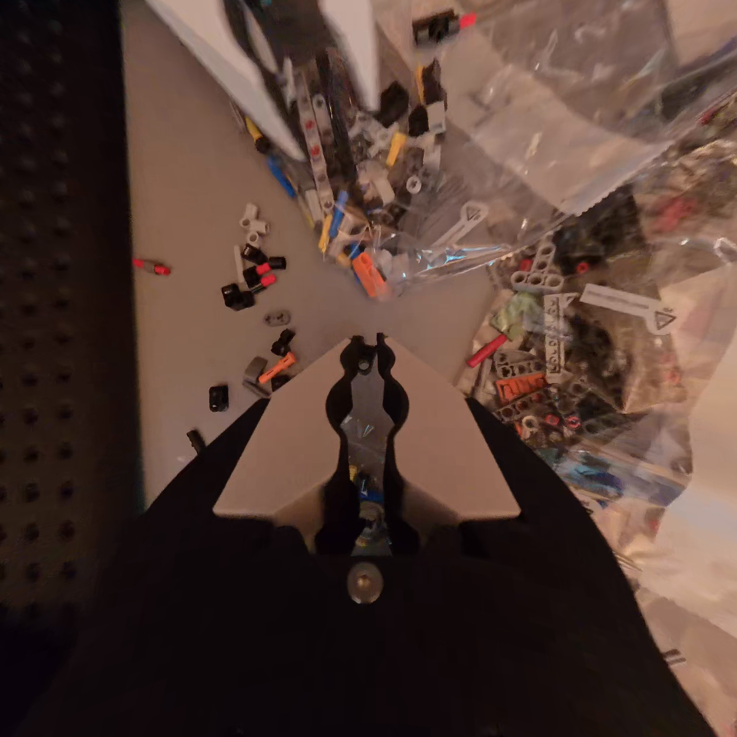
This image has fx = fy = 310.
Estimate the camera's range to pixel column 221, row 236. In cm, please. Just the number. 19.3
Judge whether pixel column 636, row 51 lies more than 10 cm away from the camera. Yes.
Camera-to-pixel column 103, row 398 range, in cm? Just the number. 17.8
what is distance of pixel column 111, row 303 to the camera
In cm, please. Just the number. 18.6
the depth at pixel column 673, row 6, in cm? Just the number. 16.3
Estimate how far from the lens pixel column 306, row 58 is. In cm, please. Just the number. 19.2
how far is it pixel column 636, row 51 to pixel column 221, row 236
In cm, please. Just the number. 25.1
